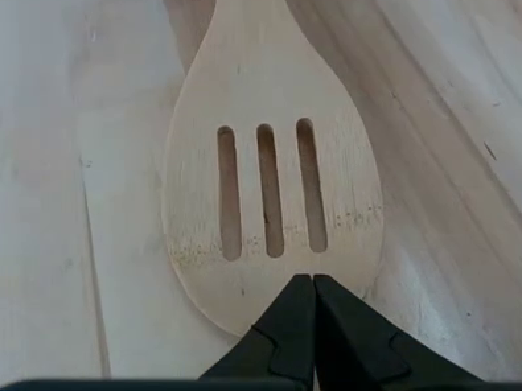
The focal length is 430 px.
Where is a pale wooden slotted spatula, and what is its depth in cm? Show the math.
Pixel: (274, 209)
Edge pixels: (165, 178), (360, 117)
Apparent size = √((360 - 165)² + (178 - 117)²) = 204 px
Physical size ≈ 5.6 cm
Depth = focal length · physical size / apparent size = 430 · 5.6 / 204 = 11.8 cm
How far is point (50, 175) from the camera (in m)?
0.126
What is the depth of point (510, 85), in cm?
12.0
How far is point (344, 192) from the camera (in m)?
0.111
